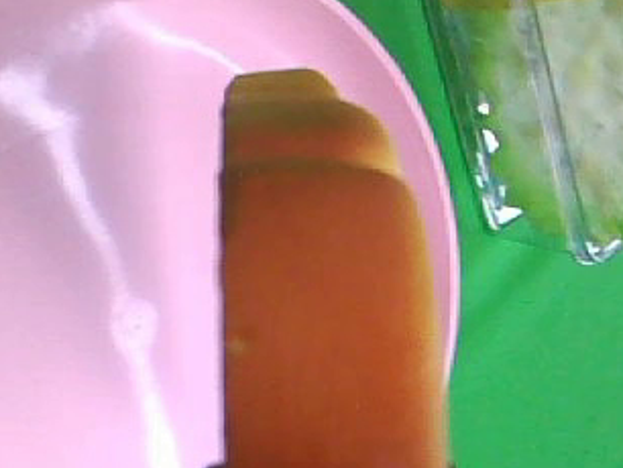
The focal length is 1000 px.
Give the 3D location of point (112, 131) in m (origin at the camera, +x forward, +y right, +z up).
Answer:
(0.273, -0.054, 0.028)

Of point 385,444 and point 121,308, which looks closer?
point 385,444

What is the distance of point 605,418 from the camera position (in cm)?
44.2

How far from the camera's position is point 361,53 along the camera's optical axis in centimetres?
30.0

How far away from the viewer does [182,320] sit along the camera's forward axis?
0.951ft

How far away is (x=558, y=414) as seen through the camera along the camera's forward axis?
0.42 meters

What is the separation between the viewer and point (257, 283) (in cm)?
8.1

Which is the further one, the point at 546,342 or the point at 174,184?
the point at 546,342

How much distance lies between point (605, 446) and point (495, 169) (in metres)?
0.15

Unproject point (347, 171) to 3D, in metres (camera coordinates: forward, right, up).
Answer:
(0.089, 0.003, 0.006)

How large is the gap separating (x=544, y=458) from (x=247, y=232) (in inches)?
14.22

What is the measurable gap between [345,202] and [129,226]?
19.9 centimetres

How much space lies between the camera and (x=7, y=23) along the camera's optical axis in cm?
24.5

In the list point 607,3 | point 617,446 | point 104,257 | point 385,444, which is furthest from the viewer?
point 617,446

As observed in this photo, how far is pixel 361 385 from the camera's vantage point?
0.08m

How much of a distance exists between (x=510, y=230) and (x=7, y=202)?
201 mm

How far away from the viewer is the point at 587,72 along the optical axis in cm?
31.4

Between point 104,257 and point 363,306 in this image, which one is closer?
point 363,306

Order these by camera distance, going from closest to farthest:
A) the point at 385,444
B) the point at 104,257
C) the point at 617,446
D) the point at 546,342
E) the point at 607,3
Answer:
the point at 385,444 < the point at 104,257 < the point at 607,3 < the point at 546,342 < the point at 617,446

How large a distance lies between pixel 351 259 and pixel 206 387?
0.724 ft

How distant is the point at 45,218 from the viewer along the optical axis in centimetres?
26.3

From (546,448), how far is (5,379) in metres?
0.24

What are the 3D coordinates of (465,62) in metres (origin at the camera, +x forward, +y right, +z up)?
(0.358, 0.054, 0.061)
